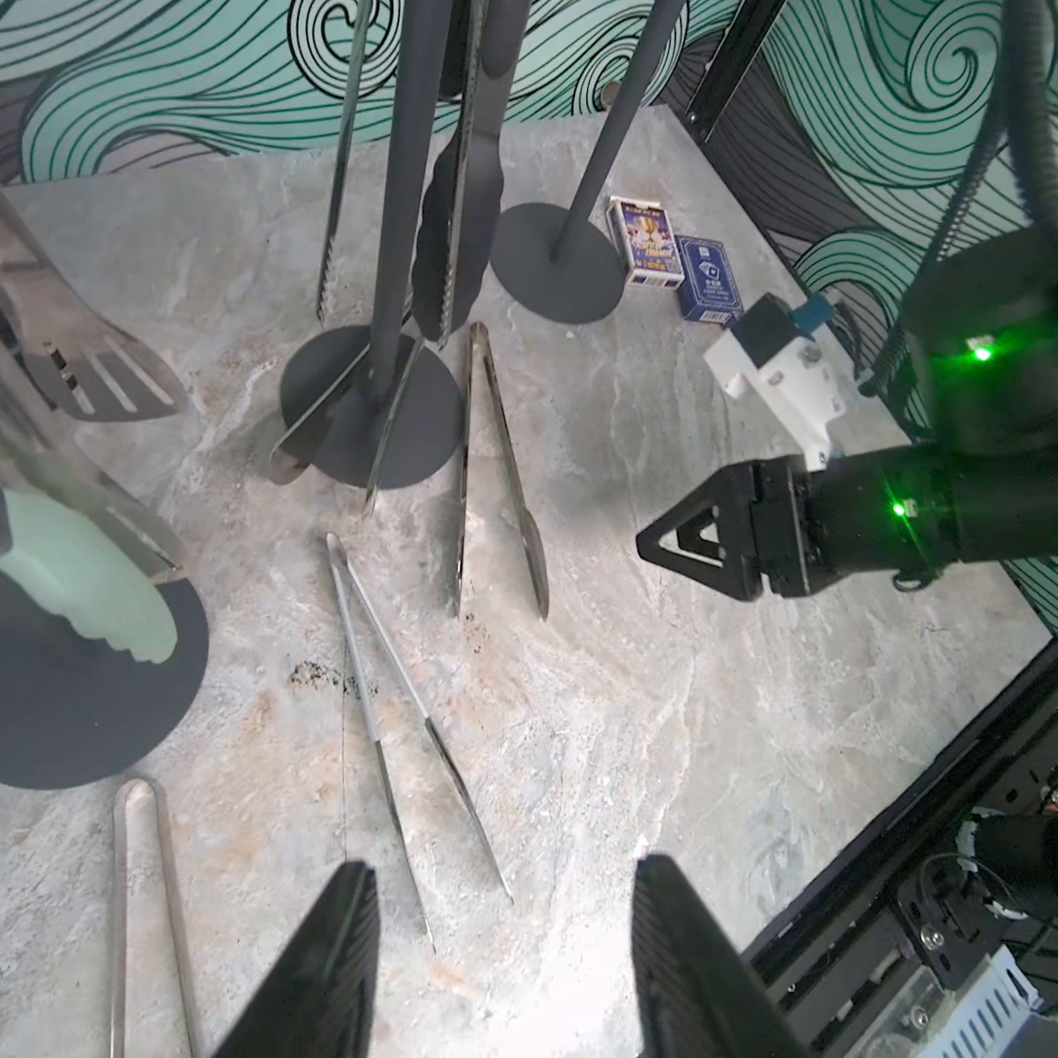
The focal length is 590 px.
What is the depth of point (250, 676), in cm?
37.8
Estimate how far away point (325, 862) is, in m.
0.352
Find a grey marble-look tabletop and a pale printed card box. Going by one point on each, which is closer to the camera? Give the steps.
Grey marble-look tabletop: at (675, 733), depth: about 44.3 cm
Pale printed card box: at (645, 244), depth: about 62.1 cm
Compare the depths: 44.3 < 62.1
Closer to the camera: grey marble-look tabletop
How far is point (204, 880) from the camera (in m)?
0.333
